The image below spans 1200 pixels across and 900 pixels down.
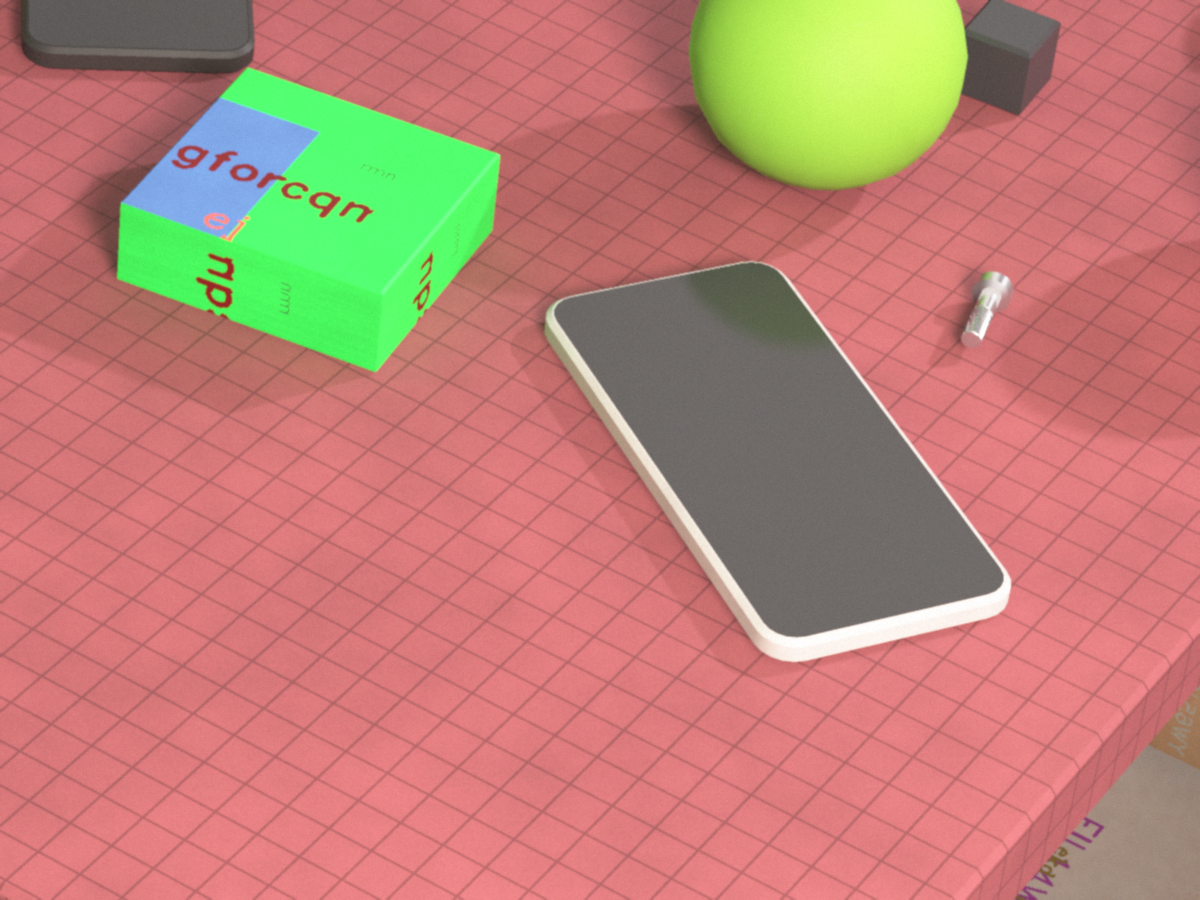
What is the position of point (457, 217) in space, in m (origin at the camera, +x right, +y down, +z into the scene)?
(-0.040, -0.065, 1.392)

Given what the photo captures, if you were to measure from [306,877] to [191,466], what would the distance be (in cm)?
15.9

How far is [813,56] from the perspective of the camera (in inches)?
55.41

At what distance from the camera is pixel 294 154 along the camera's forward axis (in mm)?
1398

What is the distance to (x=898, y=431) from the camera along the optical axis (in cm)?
136.1

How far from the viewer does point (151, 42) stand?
1.47 meters

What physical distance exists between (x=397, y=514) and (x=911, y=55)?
0.21 meters

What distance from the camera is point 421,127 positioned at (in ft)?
4.80

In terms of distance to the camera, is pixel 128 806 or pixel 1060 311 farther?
pixel 1060 311

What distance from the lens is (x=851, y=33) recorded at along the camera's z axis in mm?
1408

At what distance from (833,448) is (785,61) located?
0.12 metres

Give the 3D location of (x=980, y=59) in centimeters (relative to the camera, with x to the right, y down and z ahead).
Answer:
(11.4, -11.7, 149.1)

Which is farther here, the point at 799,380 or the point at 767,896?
the point at 799,380

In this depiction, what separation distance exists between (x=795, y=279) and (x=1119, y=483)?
0.12 meters

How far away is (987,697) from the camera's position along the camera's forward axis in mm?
1292

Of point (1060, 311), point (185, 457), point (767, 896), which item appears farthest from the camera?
point (1060, 311)

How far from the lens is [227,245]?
136.7 centimetres
